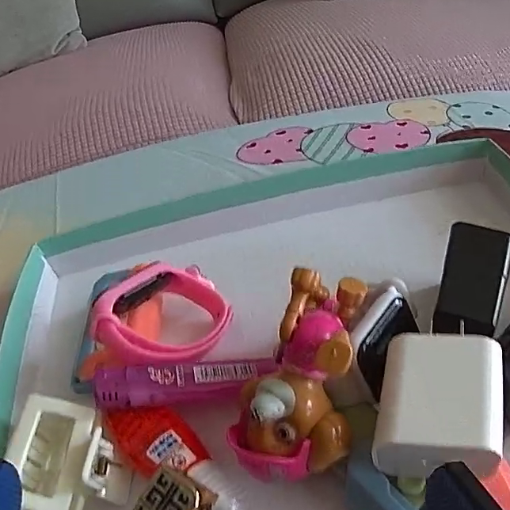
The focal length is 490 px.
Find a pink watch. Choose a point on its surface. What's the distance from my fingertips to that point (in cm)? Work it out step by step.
Where the fingertips would meet: pixel (223, 454), depth ≈ 12.9 cm
Pink watch: pixel (107, 327), depth ≈ 20.3 cm
Ahead = object depth - fingertip depth = 20.3 - 12.9 = 7.4 cm
Right of the fingertips ≈ -4.9 cm
Down from the fingertips ≈ -3.3 cm
Distance = sqrt(ahead^2 + right^2 + down^2) = sqrt(7.4^2 + (-4.9)^2 + (-3.3)^2) = 9.5 cm
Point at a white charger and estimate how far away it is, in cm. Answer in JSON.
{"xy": [441, 402], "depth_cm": 13.9}
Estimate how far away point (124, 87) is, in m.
0.56
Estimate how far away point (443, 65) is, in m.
0.42
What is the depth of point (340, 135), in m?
0.34
